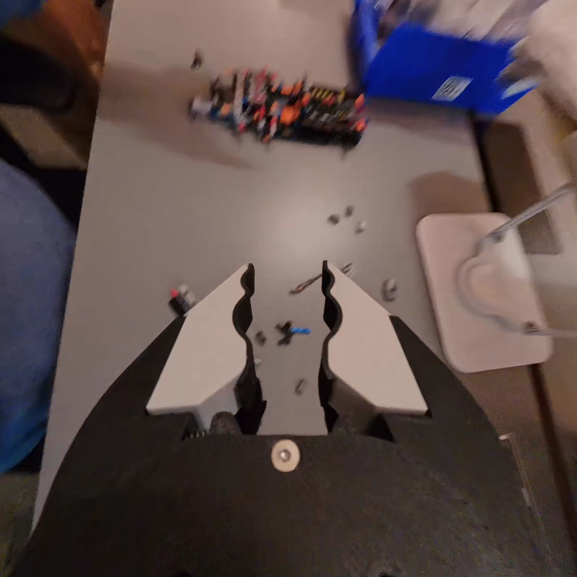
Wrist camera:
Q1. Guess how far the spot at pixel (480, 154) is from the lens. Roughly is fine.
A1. 42 centimeters

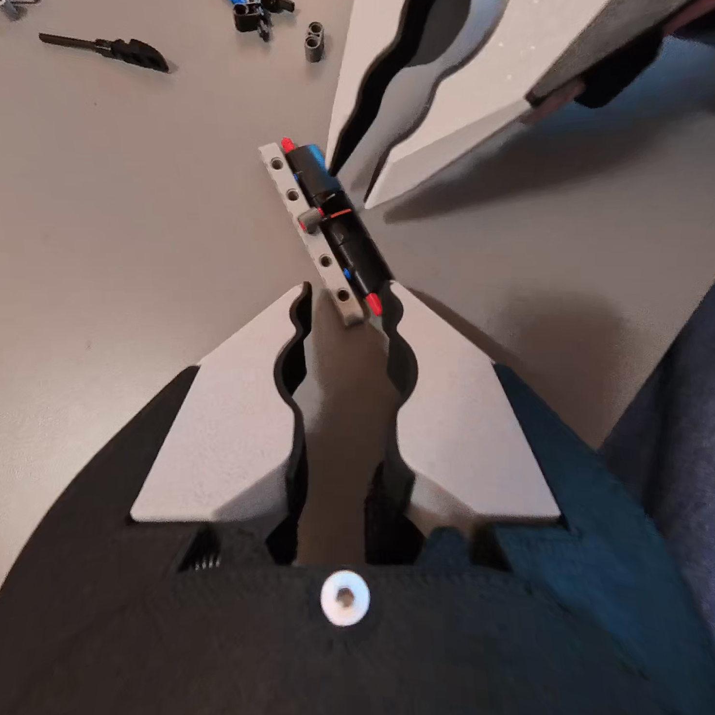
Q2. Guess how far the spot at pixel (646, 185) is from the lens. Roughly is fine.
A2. 18 centimeters

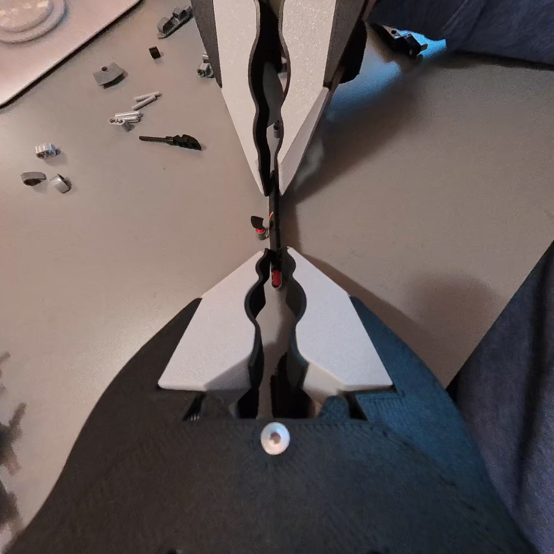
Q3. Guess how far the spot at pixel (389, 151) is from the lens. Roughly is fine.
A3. 19 centimeters

